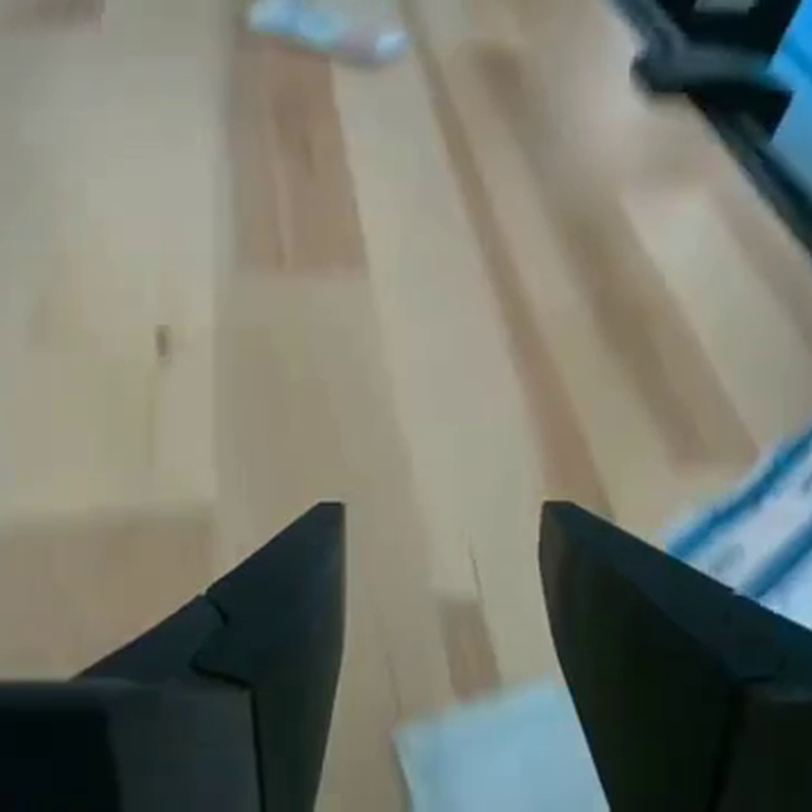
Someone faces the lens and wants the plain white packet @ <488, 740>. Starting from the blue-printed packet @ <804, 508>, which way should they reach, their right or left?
right

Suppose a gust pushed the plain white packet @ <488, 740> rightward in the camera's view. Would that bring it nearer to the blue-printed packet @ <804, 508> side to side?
yes

